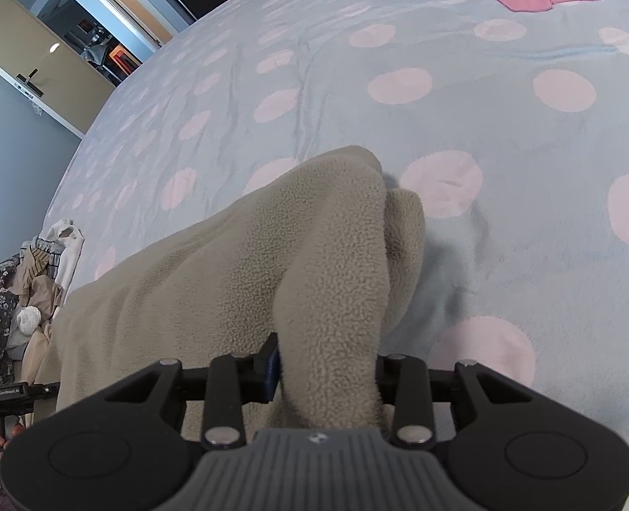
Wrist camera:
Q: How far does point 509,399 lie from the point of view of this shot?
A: Roughly 6.9 centimeters from the viewpoint.
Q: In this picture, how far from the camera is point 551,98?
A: Somewhere near 21.9 centimeters.
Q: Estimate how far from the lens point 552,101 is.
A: 21.7 centimeters from the camera.
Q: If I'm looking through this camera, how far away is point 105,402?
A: 5.9 centimeters.
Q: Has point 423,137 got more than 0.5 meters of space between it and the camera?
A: No.
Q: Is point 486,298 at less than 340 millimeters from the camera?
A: Yes.
